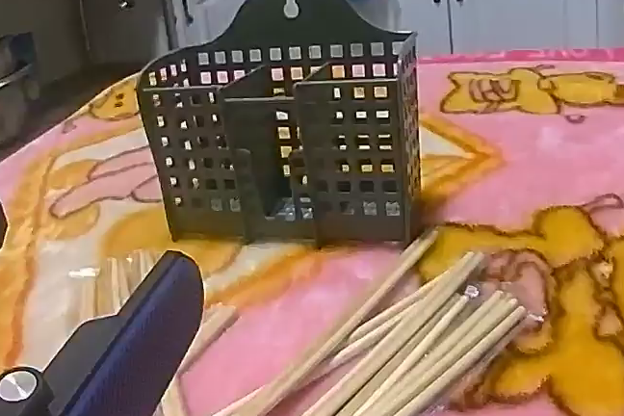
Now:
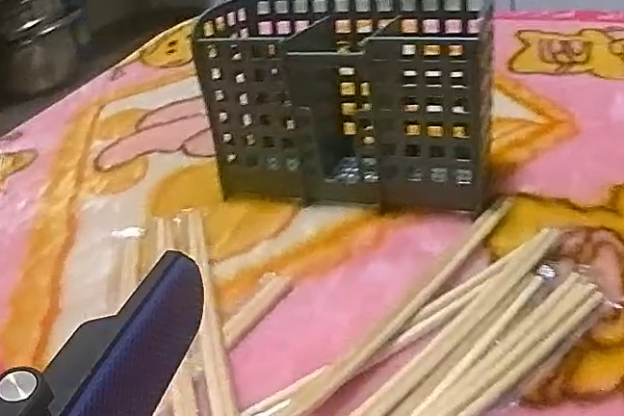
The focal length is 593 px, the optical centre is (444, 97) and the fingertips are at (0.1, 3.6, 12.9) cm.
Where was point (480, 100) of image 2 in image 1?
[404, 138]
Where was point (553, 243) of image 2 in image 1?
[478, 265]
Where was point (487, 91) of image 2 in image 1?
[412, 130]
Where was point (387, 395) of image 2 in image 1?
[326, 405]
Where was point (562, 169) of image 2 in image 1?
[490, 199]
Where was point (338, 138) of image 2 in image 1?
[276, 179]
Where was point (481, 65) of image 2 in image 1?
[404, 105]
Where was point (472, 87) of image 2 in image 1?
[396, 125]
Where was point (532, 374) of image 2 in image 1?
[459, 381]
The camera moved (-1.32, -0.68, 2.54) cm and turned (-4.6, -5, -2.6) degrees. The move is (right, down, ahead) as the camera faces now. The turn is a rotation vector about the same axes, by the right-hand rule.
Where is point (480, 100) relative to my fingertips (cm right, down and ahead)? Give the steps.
Same point in image 1: (404, 138)
Lens distortion: small
Without the rotation = (404, 138) rotated by (4.6, 5, 2.6) degrees = (455, 90)
Shift in x = 455 - 480 = -25 px
Pixels from centre = 455 - 444 = 11 px
Depth = (focal length * move right - pixels from centre * move ahead) / shift = (593 * (-1.32) - 11 * 2.54) / (-25) = (-782.76 - 27.94) / (-25) = -810.7 / (-25) = 32.4 cm
Right of the camera = (x - centre x) * depth / focal length = (480 - 444) * 32.4 / 593 = 2.0 cm
Down from the camera = (y - centre y) * depth / focal length = (100 - 97) * 32.4 / 593 = 0.2 cm
Offset = (right, down, depth) - fingertips = (2.0, 0.2, 32.4) - (0.1, 3.6, 12.9) = (1.9, -3.4, 19.5) cm
Would the fingertips close on that exact spot? no
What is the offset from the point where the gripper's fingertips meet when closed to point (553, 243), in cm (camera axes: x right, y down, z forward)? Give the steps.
Same point in image 1: (478, 265)
Lens distortion: too large to triangulate
Estimated depth ~ 30.5 cm
Right of the camera ~ 5.8 cm
Down from the camera ~ 7.8 cm
Offset = (right, down, depth) - fingertips = (5.8, 7.8, 30.5) - (0.1, 3.6, 12.9) = (5.7, 4.2, 17.6) cm
Would the fingertips close on that exact spot? no
